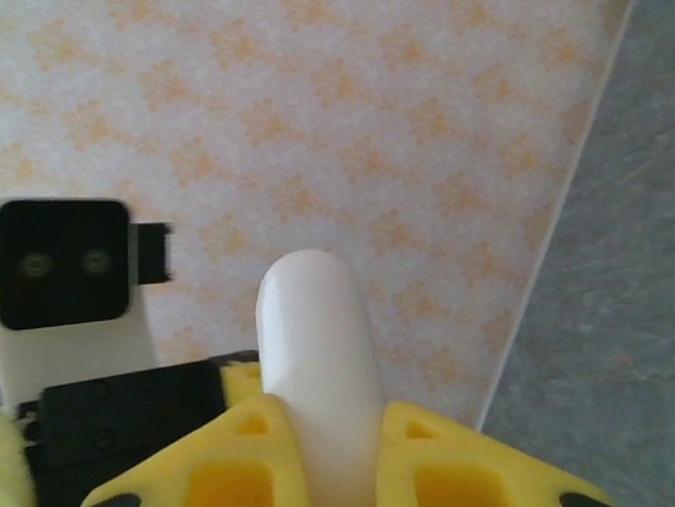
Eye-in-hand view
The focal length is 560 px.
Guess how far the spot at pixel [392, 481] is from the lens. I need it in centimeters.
7 cm
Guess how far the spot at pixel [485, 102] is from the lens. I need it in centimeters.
68 cm
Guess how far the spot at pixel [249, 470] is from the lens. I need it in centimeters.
7 cm
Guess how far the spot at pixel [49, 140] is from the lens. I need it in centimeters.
63 cm
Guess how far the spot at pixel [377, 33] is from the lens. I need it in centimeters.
65 cm
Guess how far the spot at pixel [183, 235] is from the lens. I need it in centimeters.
66 cm
